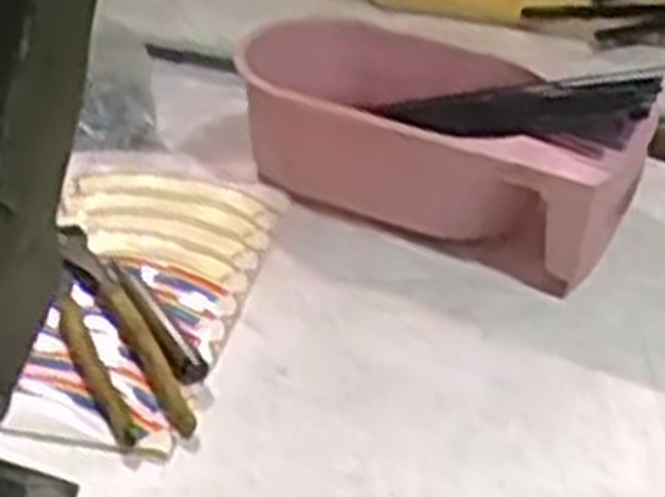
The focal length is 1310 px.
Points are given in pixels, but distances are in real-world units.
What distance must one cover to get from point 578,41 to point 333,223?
12.95 inches

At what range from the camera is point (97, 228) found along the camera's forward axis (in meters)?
0.838

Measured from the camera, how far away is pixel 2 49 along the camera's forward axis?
214 millimetres

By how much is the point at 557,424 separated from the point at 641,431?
0.049 meters

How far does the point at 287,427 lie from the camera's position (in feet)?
2.378

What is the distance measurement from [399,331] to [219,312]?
0.109 meters

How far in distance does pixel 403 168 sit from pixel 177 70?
0.286m

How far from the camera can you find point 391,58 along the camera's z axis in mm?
928

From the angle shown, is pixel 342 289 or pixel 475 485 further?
pixel 342 289

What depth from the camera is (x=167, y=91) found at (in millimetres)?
1025

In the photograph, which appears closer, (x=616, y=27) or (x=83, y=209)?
(x=83, y=209)

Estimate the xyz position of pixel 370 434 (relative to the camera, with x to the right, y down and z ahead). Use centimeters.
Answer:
(2.1, 10.2, 71.9)

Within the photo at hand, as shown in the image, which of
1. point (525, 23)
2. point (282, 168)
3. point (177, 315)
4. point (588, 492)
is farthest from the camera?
point (525, 23)

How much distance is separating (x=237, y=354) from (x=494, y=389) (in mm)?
151

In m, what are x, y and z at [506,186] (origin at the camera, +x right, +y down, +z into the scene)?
(0.107, -0.038, 0.796)

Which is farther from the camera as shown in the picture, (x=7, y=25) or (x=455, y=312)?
(x=455, y=312)

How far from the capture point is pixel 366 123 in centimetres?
80.7

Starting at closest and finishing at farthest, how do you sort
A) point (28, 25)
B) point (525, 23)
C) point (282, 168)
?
point (28, 25)
point (282, 168)
point (525, 23)

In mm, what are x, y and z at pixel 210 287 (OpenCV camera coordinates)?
(-75, 24, 814)

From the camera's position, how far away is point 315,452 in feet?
2.326

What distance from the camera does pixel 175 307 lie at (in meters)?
0.796

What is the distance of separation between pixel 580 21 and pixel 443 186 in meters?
0.338

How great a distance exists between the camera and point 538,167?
781mm
